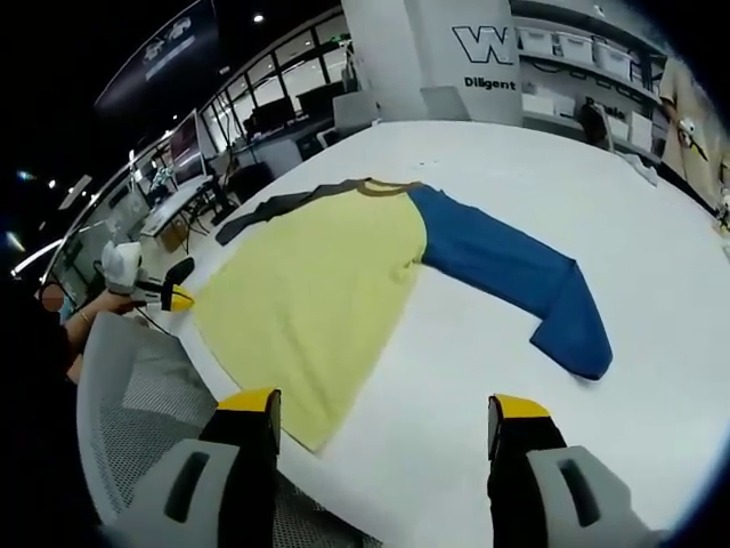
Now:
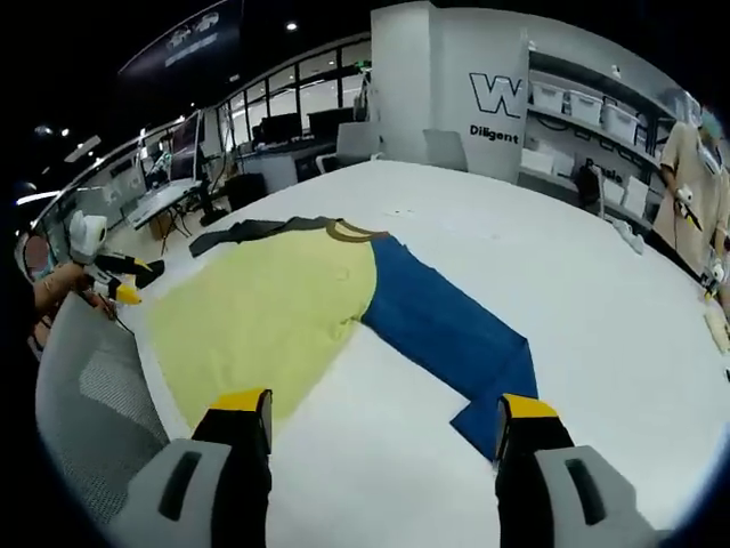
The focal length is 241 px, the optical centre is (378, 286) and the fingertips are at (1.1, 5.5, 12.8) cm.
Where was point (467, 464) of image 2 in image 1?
[551, 377]
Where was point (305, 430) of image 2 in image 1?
[392, 376]
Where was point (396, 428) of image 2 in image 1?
[482, 355]
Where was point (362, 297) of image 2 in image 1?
[416, 240]
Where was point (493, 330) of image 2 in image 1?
[544, 255]
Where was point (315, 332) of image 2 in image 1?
[377, 282]
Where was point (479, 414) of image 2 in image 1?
[553, 331]
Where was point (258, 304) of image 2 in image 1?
[308, 268]
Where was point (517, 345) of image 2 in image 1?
[568, 267]
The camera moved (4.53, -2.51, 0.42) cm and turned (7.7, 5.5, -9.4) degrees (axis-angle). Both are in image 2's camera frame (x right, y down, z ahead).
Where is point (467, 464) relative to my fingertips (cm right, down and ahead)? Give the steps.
In image 1: (551, 377)
Lens distortion: too large to triangulate
Estimated depth ≈ 15.5 cm
Right of the camera ≈ 7.6 cm
Down from the camera ≈ 15.2 cm
From the fingertips = (right, down, depth) - fingertips = (7.6, 15.2, 15.5) - (1.1, 5.5, 12.8) = (6.5, 9.7, 2.7) cm
Between the fingers? no
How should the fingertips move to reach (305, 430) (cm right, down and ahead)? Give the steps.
In image 1: (392, 376)
Lens distortion: too large to triangulate
Estimated depth ≈ 18.3 cm
Right of the camera ≈ -6.7 cm
Down from the camera ≈ 13.1 cm
From the fingertips = (right, down, depth) - fingertips = (-6.7, 13.1, 18.3) - (1.1, 5.5, 12.8) = (-7.8, 7.6, 5.5) cm
Between the fingers? no
